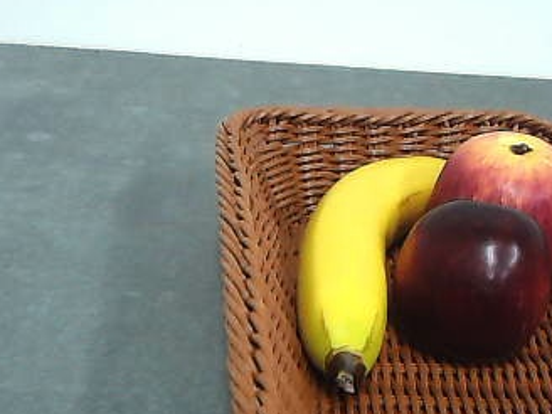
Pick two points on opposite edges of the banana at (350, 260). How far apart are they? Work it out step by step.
Physical size ≈ 3.9 cm
Endpoints: (301, 244), (386, 273)
Size in pixels = √((386 - 301)² + (273 - 244)²) = 90 px
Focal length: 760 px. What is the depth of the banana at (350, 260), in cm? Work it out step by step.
Distance = focal length · physical size / size in pixels = 760 · 3.9 / 90 = 32.9 cm
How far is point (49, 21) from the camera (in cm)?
69.1
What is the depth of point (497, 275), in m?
0.297
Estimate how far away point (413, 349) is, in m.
0.328
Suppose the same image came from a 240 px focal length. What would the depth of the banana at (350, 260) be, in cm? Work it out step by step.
Distance = focal length · physical size / size in pixels = 240 · 3.9 / 90 = 10.4 cm
